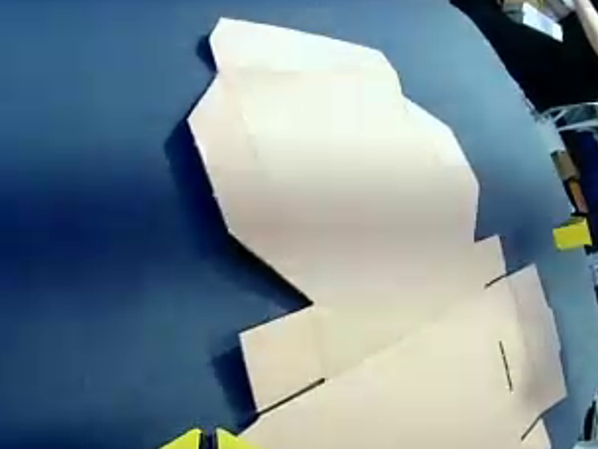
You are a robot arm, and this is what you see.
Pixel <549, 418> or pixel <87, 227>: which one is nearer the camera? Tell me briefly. Pixel <87, 227> is in front.
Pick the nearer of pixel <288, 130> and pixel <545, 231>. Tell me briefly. Pixel <288, 130>, I think.
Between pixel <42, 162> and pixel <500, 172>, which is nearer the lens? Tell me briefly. Pixel <42, 162>.
